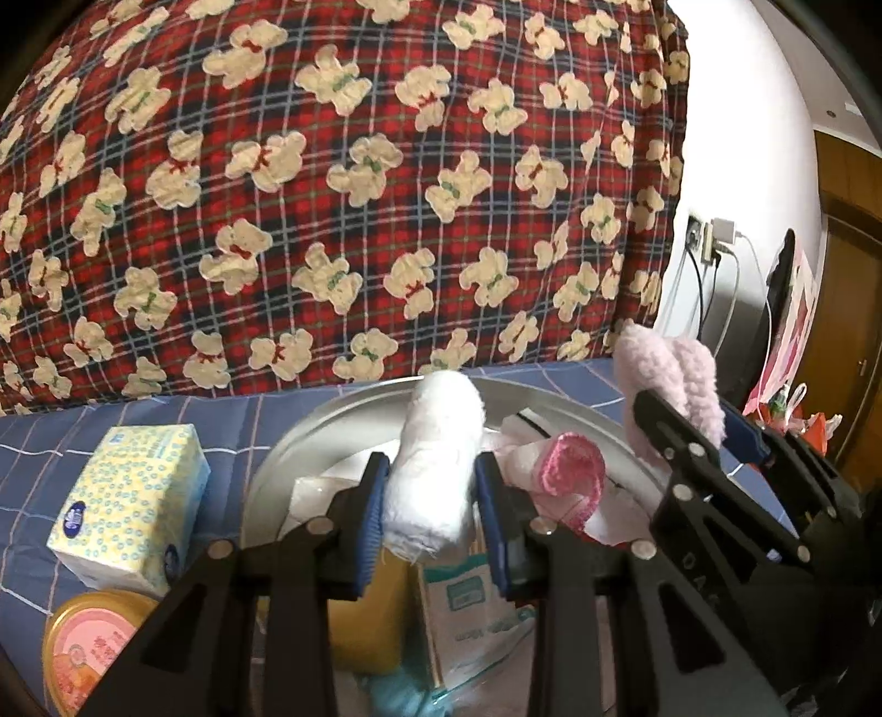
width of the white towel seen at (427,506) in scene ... 2.6 centimetres.
